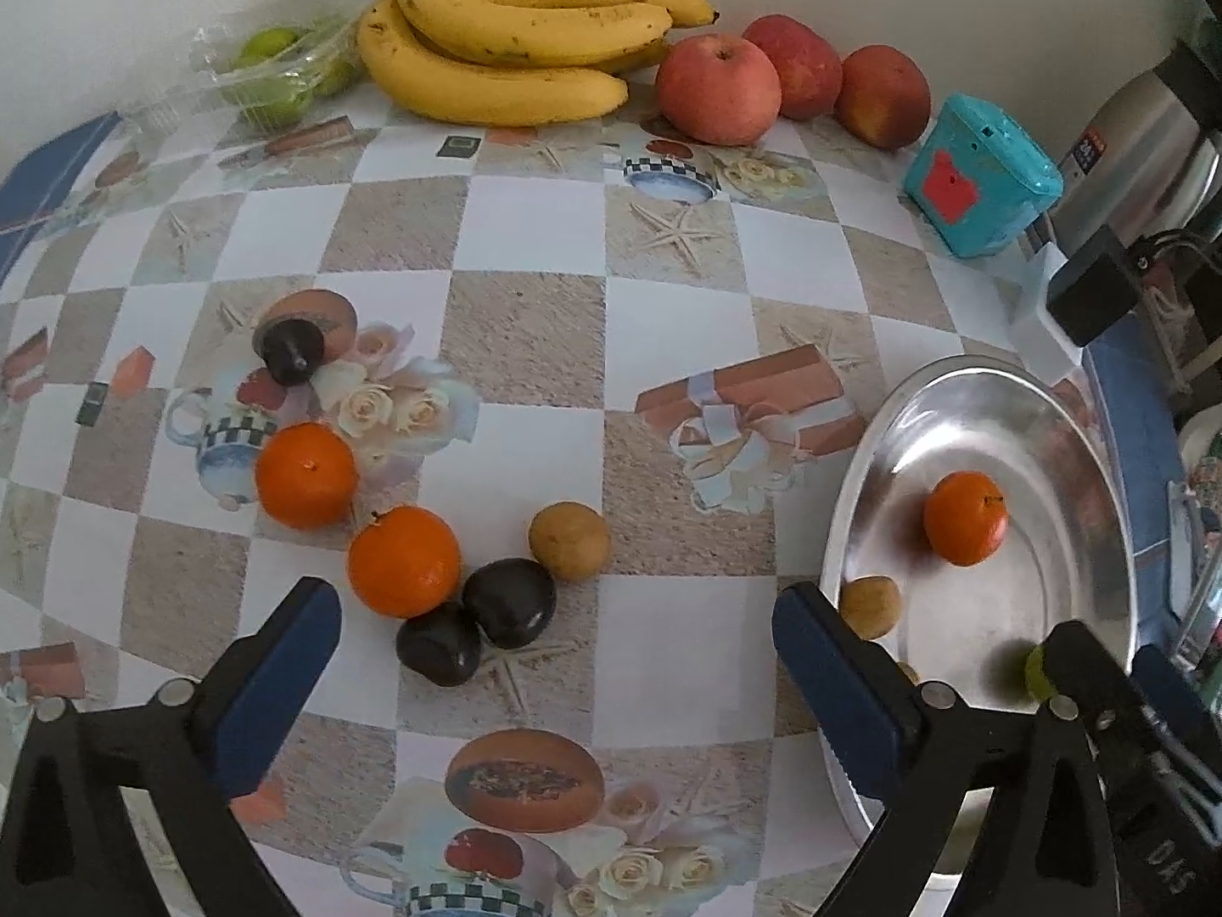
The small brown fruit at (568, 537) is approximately 26 millimetres in width.
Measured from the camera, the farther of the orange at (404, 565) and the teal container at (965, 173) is the teal container.
